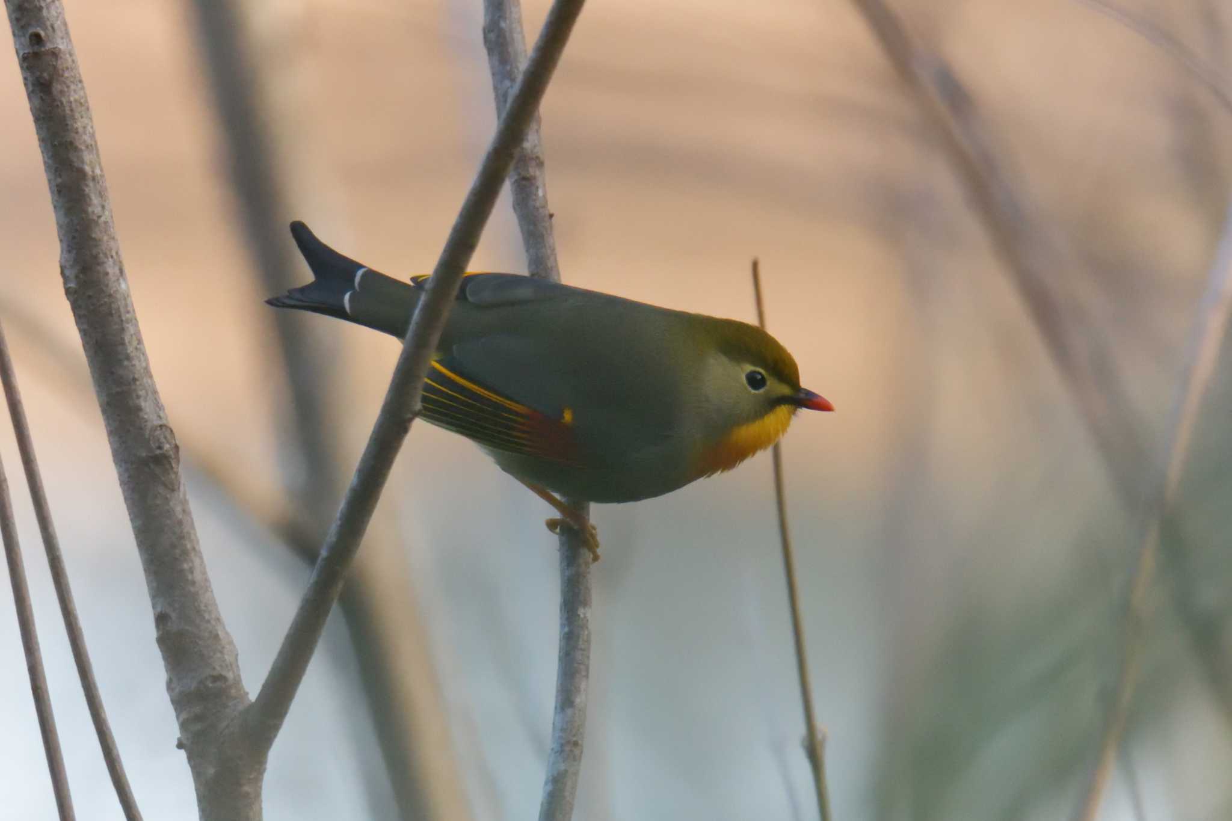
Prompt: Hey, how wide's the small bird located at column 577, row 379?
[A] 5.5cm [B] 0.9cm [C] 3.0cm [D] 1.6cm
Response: [A] 5.5cm

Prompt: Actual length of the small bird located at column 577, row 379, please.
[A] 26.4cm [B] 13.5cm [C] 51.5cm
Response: [B] 13.5cm

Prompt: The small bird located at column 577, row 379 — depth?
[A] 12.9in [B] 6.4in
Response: [A] 12.9in

